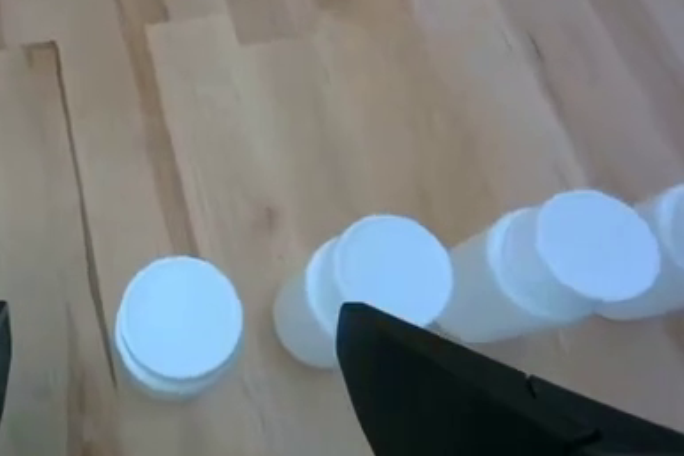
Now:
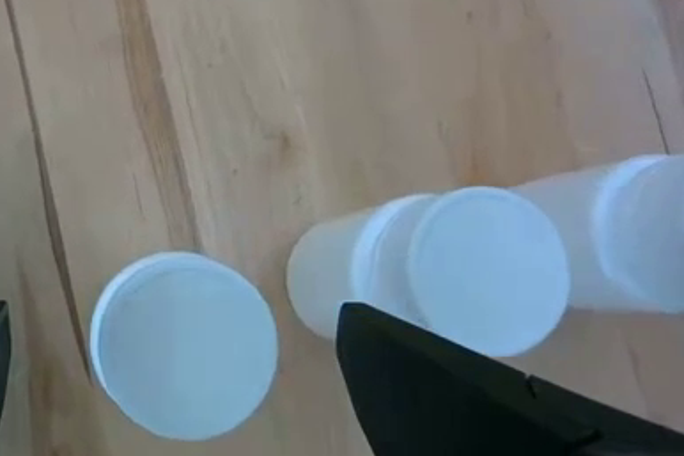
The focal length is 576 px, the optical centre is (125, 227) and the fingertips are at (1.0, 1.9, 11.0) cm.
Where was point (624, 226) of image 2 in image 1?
[507, 254]
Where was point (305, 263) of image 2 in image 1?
[283, 298]
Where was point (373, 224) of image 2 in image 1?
[316, 256]
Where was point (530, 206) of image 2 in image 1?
[423, 229]
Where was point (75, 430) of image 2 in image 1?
[102, 429]
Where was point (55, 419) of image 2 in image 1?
[87, 420]
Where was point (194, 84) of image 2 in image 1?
[201, 172]
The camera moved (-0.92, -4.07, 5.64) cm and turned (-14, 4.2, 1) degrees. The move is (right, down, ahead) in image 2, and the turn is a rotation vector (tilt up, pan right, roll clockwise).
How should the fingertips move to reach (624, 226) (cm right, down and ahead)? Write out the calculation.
In image 1: (507, 254)
Lens distortion: small
Without the rotation = (507, 254) rotated by (14, -4.2, -1) degrees = (455, 107)
Shift in x = 455 - 624 = -169 px
Pixels from centre = 455 - 125 = 330 px
Depth = (focal length * move right - pixels from centre * move ahead) / shift = (576 * (-0.92) - 330 * 5.64) / (-169) = (-529.92 - 1861.2) / (-169) = -2391.12 / (-169) = 14.1 cm
Right of the camera ≈ 12.4 cm
Down from the camera ≈ 0.0 cm
From the fingertips = (right, down, depth) - fingertips = (12.4, 0.0, 14.1) - (1.0, 1.9, 11.0) = (11.4, -1.9, 3.1) cm
Would closing now pinch that exact spot? no
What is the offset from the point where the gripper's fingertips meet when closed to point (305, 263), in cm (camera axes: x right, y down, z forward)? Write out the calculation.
In image 1: (283, 298)
Lens distortion: small
Without the rotation = (283, 298) rotated by (14, -4.2, -1) degrees = (238, 154)
Shift in y = 154 - 263 = -109 px
Pixels from centre = 154 - 227 = -73 px
Depth = (focal length * move down - pixels from centre * move ahead) / shift = (576 * (-4.07) - (-73) * 5.64) / (-109) = (-2344.32 - (-411.72)) / (-109) = -1932.6 / (-109) = 17.7 cm
Right of the camera = (x - centre x) * depth / focal length = (305 - 125) * 17.7 / 576 = 5.5 cm
Down from the camera = (y - centre y) * depth / focal length = (263 - 227) * 17.7 / 576 = 1.1 cm
From the fingertips = (right, down, depth) - fingertips = (5.5, 1.1, 17.7) - (1.0, 1.9, 11.0) = (4.5, -0.8, 6.7) cm
Would closing now pinch that exact spot? no
